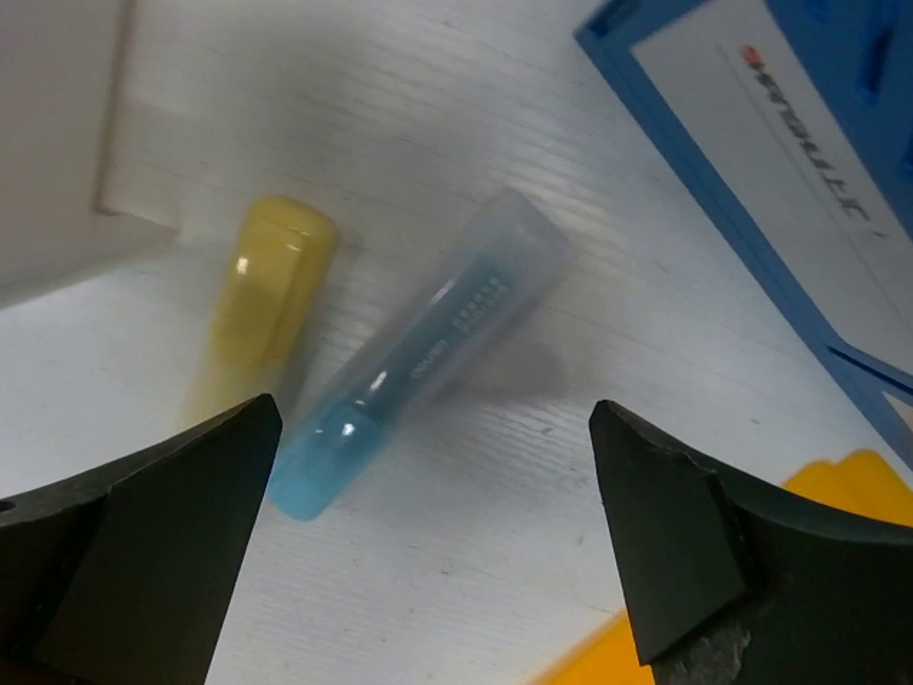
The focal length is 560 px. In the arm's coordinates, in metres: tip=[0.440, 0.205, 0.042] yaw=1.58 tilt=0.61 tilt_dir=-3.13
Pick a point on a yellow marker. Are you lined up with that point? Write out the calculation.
Yellow marker: pixel (287, 241)
Going straight down, the gripper lands at: (435, 396)
Error right in the image ≈ -0.038 m
Error up in the image ≈ 0.044 m
Image right, in the arm's axes = (cos(yaw), sin(yaw)) = (cos(1.58), sin(1.58)) = (-0.009, 1.000)
Image up, in the arm's axes = (-sin(yaw), cos(yaw)) = (-1.000, -0.009)
Move = error right × image right + error up × image up = -0.038 × (-0.009, 1.000) + 0.044 × (-1.000, -0.009) = (-0.044, -0.038) m
Goal = tip + move = (0.440, 0.205) + (-0.044, -0.038) = (0.396, 0.167) m
Length of the move = √((-0.044)² + (-0.038)²) = 0.058 m
Lined up (within 0.02 m)? 0.058 ≥ 0.02, so no
